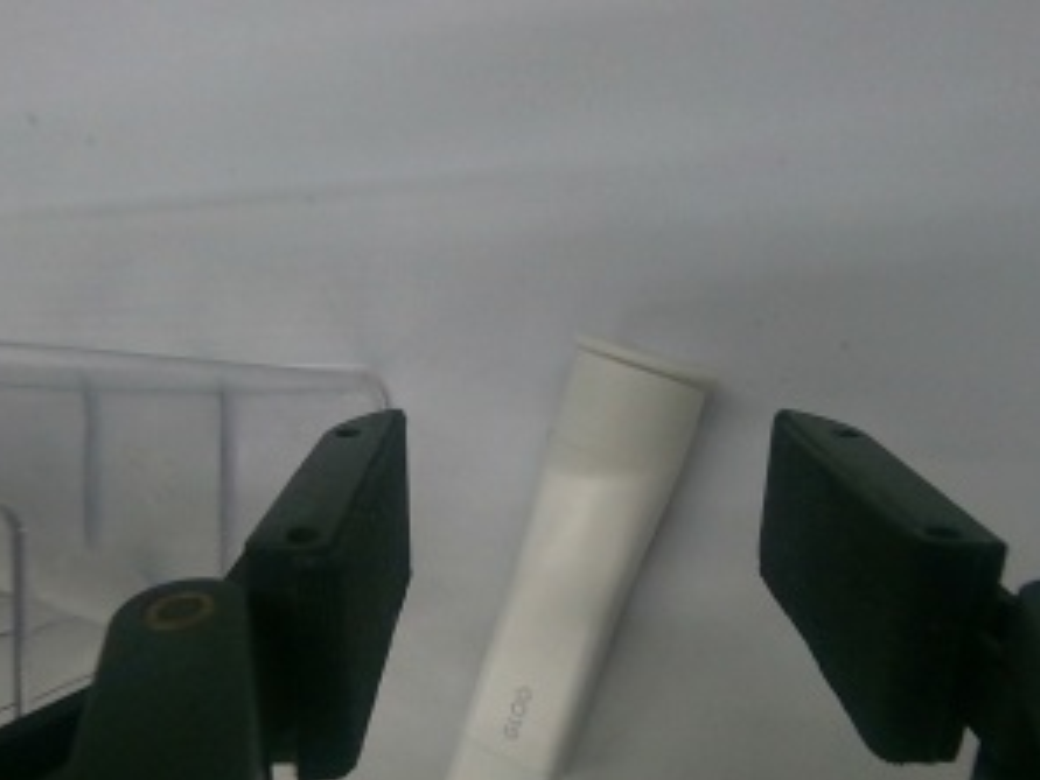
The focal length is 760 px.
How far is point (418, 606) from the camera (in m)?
0.17
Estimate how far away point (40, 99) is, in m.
0.20
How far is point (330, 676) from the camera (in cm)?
7.7
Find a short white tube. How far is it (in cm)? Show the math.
Location: (635, 400)
Opposite edges: (521, 571), (620, 604)
Span in the image = sqrt((620 - 521)^2 + (604 - 571)^2) = 104 px
Real span ≈ 1.8 cm
Depth = focal length * real span / span in the image = 760 * 1.8 / 104 = 13.2 cm
